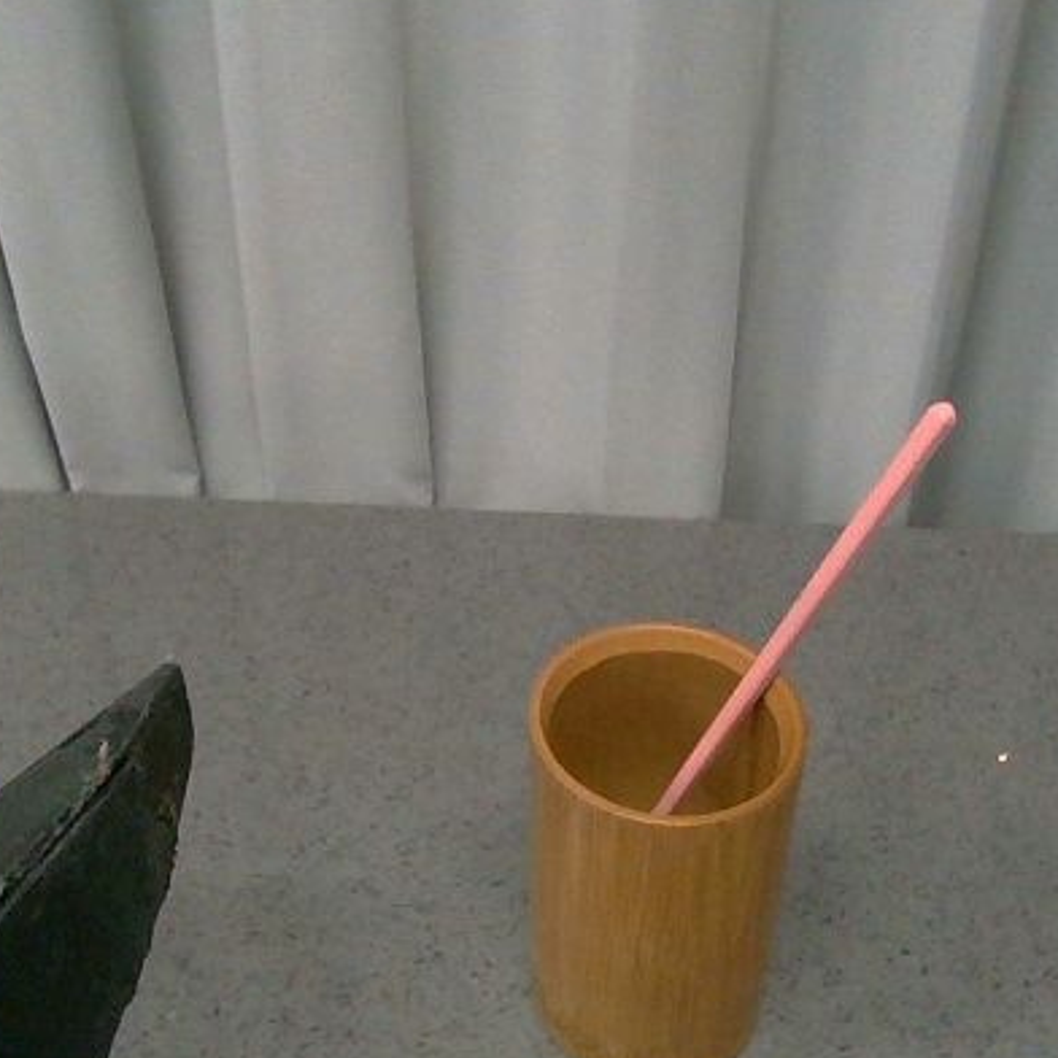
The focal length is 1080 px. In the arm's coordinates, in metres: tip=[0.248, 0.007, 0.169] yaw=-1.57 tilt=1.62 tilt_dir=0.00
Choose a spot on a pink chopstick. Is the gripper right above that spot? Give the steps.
Pink chopstick: at (927, 438)
Where the gripper would land: below the image
Error right in the image ≈ 0.102 m
Error up in the image ≈ 0.189 m
Image right, in the arm's axes = (cos(yaw), sin(yaw)) = (cos(-1.57), sin(-1.57)) = (0.001, -1.000)
Image up, in the arm's axes = (-sin(yaw), cos(yaw)) = (1.000, 0.001)
Move = error right * image right + error up * image up = 0.102 * (0.001, -1.000) + 0.189 * (1.000, 0.001) = (0.189, -0.102) m
Target = tip + move = (0.248, 0.007) + (0.189, -0.102) = (0.437, -0.095) m
Length of the move = sqrt(0.189^2 + (-0.102)^2) = 0.215 m
Lined up (within 0.02 m)? 0.215 >= 0.02, so no
